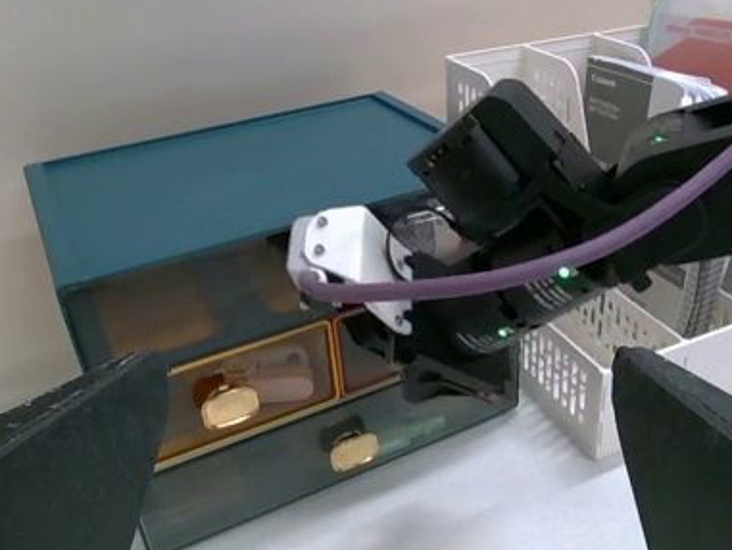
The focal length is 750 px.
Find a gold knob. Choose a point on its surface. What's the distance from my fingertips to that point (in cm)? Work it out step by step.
Where the fingertips would meet: at (383, 364), depth: about 14.9 cm
Gold knob: at (354, 449), depth: about 57.4 cm
Forward = object depth - fingertip depth = 57.4 - 14.9 = 42.5 cm
Right of the fingertips: about -3.9 cm
Down from the fingertips: about 11.1 cm
Distance = sqrt(forward^2 + right^2 + down^2) = sqrt(42.5^2 + (-3.9)^2 + 11.1^2) = 44.1 cm
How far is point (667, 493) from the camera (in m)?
0.12
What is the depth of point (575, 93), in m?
0.65
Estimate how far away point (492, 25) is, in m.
0.80
